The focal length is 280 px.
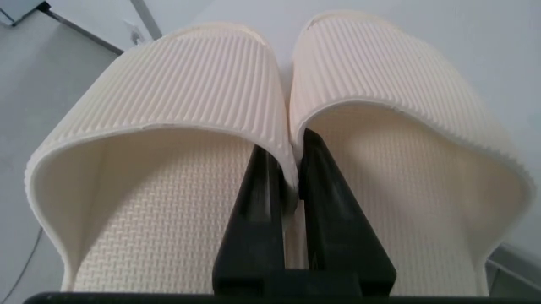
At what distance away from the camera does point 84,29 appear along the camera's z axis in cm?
62.4

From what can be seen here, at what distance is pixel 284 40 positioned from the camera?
304 millimetres

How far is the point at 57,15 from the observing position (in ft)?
2.16

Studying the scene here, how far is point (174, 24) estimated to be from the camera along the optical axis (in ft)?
1.31

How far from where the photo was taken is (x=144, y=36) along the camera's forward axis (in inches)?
19.05

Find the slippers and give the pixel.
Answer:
(211, 93)
